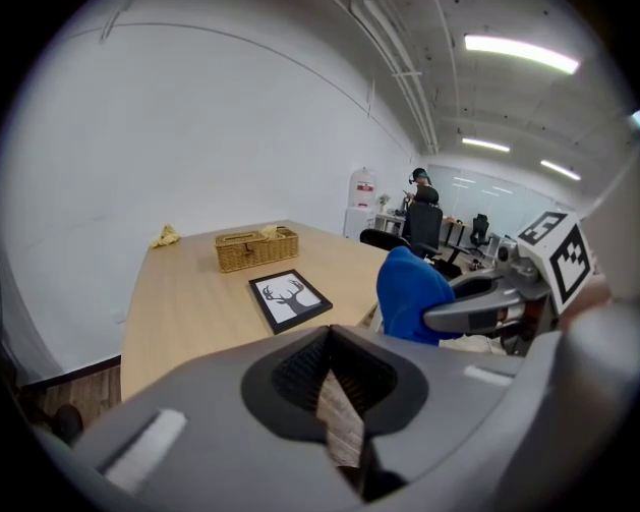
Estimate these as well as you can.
How far does the camera sit from the spot at (302, 208)?
Answer: ~1.36 metres
depth from camera for the spot at (279, 195)
Answer: ~1.15 metres
distance camera the spot at (337, 152)
Answer: ~1.43 metres
Is the spot at (307, 298) located more distant from the camera compared to the spot at (396, 220)? (yes/no)
Answer: no
Distance of the spot at (359, 181) from the lens?
Answer: ~1.68 metres
